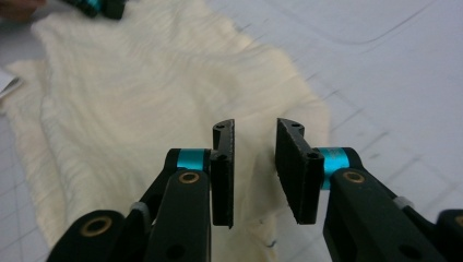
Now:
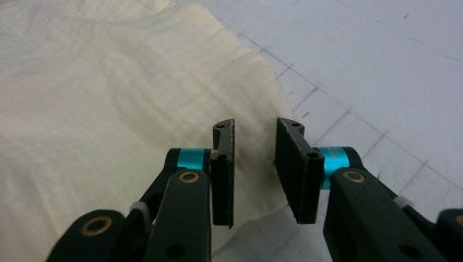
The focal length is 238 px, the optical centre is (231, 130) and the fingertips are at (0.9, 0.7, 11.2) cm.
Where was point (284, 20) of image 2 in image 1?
[353, 67]
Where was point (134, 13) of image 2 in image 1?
[219, 48]
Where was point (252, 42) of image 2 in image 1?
[323, 84]
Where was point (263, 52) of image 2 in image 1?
[334, 95]
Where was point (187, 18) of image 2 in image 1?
[270, 60]
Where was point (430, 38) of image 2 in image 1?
out of view
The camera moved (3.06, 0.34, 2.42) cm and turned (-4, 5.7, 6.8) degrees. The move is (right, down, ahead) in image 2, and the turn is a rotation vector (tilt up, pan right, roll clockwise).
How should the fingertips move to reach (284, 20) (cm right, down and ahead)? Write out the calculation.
Same point in image 1: (353, 67)
Lens distortion: small
Without the rotation = (353, 67) rotated by (4, -5.7, -6.8) degrees = (318, 40)
Shift in x = 318 - 284 = 34 px
Pixels from centre = 318 - 231 = 87 px
Depth = (focal length * move right - pixels from centre * move ahead) / shift = (238 * 3.06 - 87 * 2.42) / 34 = (728.28 - 210.54) / 34 = 517.74 / 34 = 15.2 cm
Right of the camera = (x - centre x) * depth / focal length = (284 - 231) * 15.2 / 238 = 3.4 cm
Down from the camera = (y - centre y) * depth / focal length = (20 - 130) * 15.2 / 238 = -7.0 cm
From the fingertips = (right, down, depth) - fingertips = (3.4, -7.0, 15.2) - (0.9, 0.7, 11.2) = (2.5, -7.7, 4.0) cm
Between the fingers? no
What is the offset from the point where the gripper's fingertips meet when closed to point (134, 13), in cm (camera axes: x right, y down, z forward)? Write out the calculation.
Same point in image 1: (219, 48)
Lens distortion: small
Without the rotation = (219, 48) rotated by (4, -5.7, -6.8) degrees = (183, 31)
Shift in x = 183 - 134 = 49 px
Pixels from centre = 183 - 231 = -48 px
Depth = (focal length * move right - pixels from centre * move ahead) / shift = (238 * 3.06 - (-48) * 2.42) / 49 = (728.28 - (-116.16)) / 49 = 844.44 / 49 = 17.2 cm
Right of the camera = (x - centre x) * depth / focal length = (134 - 231) * 17.2 / 238 = -7.0 cm
Down from the camera = (y - centre y) * depth / focal length = (13 - 130) * 17.2 / 238 = -8.5 cm
From the fingertips = (right, down, depth) - fingertips = (-7.0, -8.5, 17.2) - (0.9, 0.7, 11.2) = (-7.9, -9.2, 6.0) cm
Between the fingers? no
